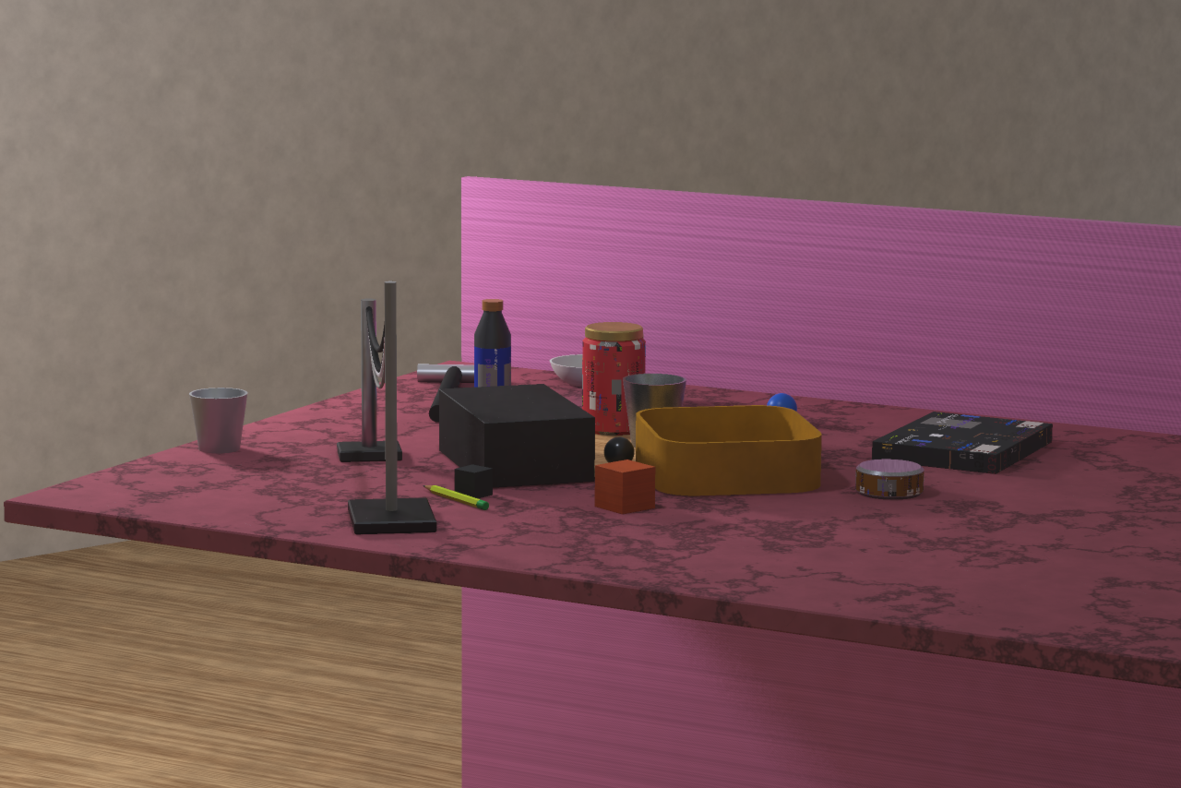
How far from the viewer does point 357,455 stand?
384.7cm

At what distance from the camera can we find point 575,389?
4.350 metres

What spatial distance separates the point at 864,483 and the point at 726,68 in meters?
4.091

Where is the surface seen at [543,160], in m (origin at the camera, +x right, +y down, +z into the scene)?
(-0.116, -0.583, 7.316)

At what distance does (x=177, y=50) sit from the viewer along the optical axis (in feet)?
21.702

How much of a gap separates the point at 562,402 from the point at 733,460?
271 millimetres

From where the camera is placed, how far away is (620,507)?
357.1 centimetres

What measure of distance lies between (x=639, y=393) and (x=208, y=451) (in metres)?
0.577

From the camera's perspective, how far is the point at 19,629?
5987mm

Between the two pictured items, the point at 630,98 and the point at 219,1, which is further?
the point at 630,98

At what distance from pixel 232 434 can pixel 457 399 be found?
1.029 feet

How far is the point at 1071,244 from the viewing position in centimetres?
414.7

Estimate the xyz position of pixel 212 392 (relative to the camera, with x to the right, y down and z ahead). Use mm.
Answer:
(-507, -2, 3940)

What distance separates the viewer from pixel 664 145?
755.4 centimetres

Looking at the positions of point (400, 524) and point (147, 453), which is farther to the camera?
point (147, 453)

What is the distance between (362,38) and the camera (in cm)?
692.1

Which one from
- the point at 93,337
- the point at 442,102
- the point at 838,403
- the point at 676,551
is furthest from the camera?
the point at 442,102
